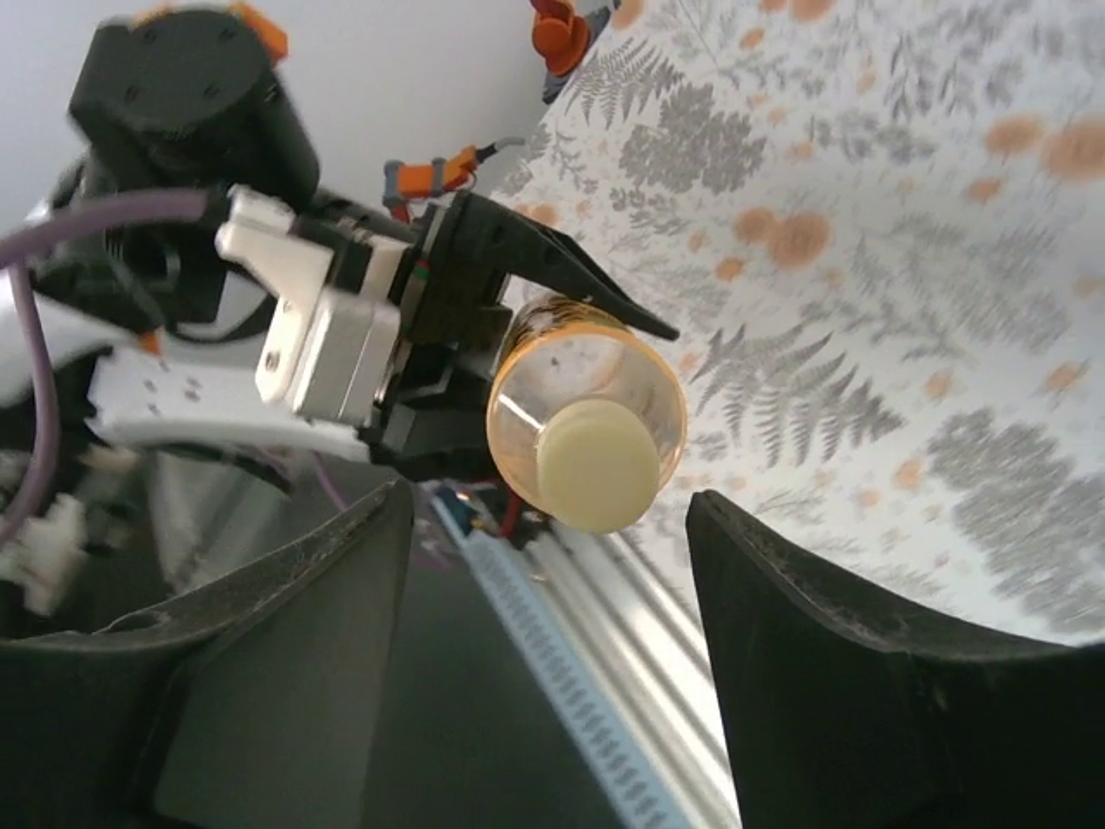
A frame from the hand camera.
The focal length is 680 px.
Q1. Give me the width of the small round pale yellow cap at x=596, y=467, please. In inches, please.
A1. Approx. 1 inch.

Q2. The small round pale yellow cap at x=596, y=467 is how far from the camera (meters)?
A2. Approx. 0.16 meters.

